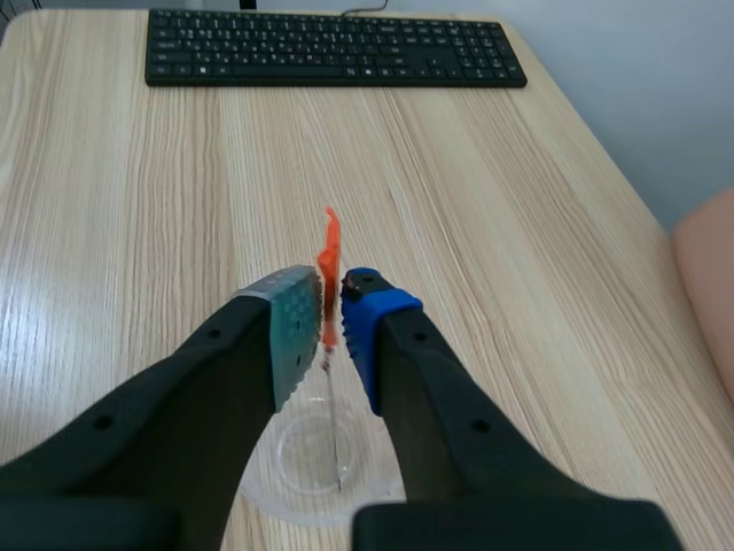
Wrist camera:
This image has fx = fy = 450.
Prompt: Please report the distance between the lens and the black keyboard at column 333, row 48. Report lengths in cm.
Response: 49.2 centimetres

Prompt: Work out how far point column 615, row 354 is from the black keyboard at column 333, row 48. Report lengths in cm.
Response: 41.4 centimetres

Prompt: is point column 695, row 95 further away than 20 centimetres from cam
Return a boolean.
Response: true

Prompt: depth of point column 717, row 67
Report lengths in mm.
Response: 531 millimetres

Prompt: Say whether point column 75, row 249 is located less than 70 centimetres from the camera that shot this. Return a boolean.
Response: true

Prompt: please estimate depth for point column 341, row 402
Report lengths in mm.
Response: 292 millimetres

